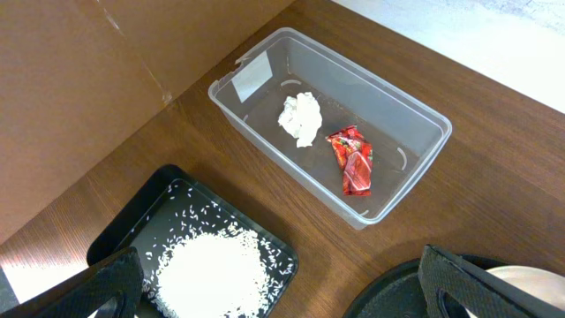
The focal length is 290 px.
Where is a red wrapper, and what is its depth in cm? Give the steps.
Position in the image: (351, 147)
Opposite edges: (345, 128), (366, 196)
Apparent size = sqrt((366 - 345)**2 + (196 - 128)**2) = 71 px
Actual size ~ 11.2 cm
Distance = focal length * actual size / apparent size = 290 * 11.2 / 71 = 45.7 cm
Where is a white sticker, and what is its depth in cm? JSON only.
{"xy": [256, 73], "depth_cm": 50.7}
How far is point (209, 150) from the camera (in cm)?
50.8
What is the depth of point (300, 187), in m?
0.46
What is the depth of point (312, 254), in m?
0.41
